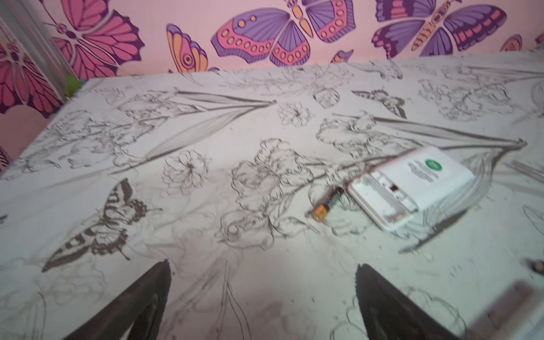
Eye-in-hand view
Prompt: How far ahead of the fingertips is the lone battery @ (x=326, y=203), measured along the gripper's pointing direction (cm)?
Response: 8.7 centimeters

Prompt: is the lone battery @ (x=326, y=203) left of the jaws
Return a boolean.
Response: false

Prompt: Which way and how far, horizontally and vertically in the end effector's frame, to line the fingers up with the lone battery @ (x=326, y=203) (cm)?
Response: right 6.5 centimeters and down 2.4 centimeters

